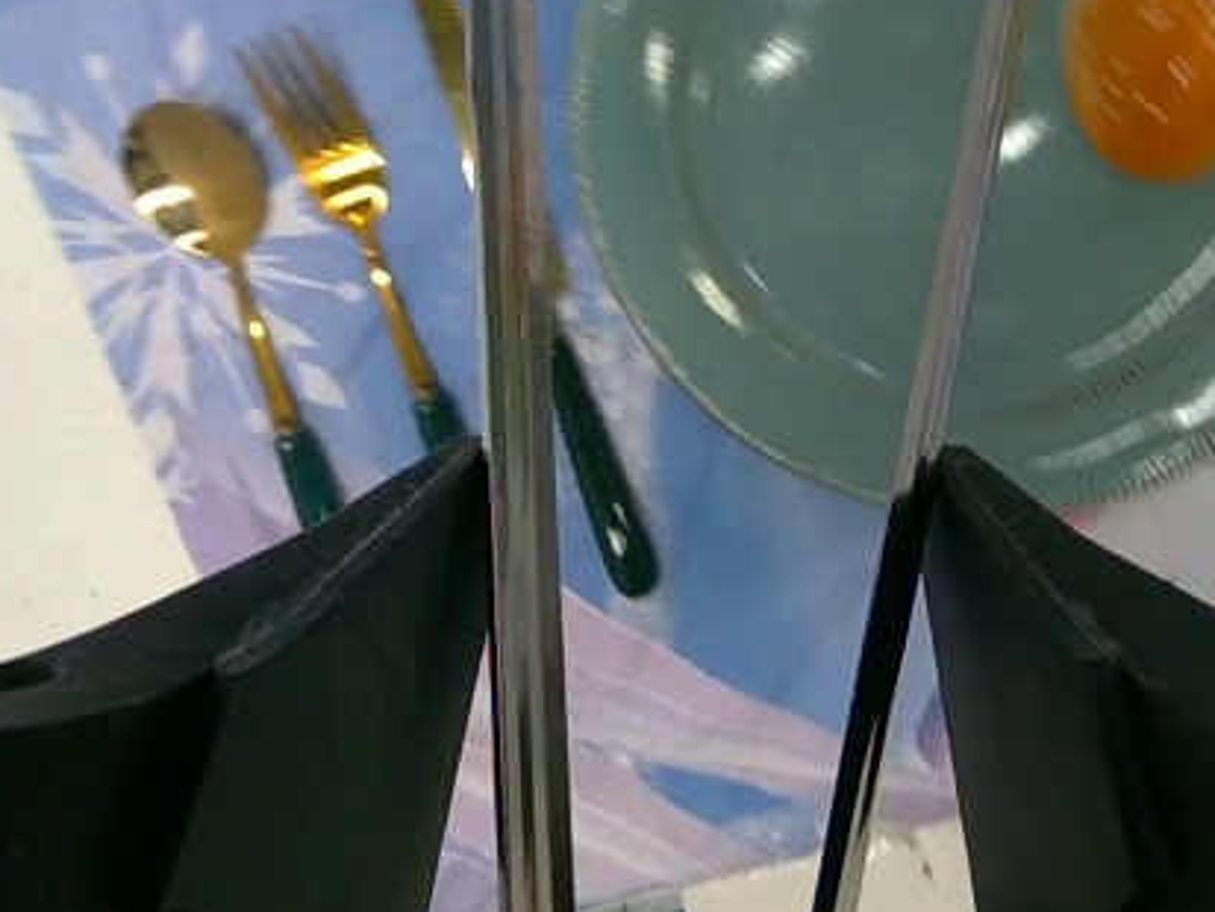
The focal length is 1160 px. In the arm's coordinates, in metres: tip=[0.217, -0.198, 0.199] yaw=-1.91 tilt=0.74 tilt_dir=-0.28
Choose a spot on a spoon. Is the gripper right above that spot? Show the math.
Spoon: pixel (195, 180)
Going straight down, the gripper lands at: (772, 307)
Offset right in the image ≈ -0.165 m
Offset up in the image ≈ 0.034 m
Image right, in the arm's axes = (cos(yaw), sin(yaw)) = (cos(-1.91), sin(-1.91)) = (-0.333, -0.943)
Image up, in the arm's axes = (-sin(yaw), cos(yaw)) = (0.943, -0.333)
Move = offset right · image right + offset up · image up = -0.165 · (-0.333, -0.943) + 0.034 · (0.943, -0.333) = (0.087, 0.144) m
Target = tip + move = (0.217, -0.198) + (0.087, 0.144) = (0.304, -0.054) m
Length of the move = √(0.087² + 0.144²) = 0.168 m
Lined up (within 0.02 m)? 0.168 ≥ 0.02, so no
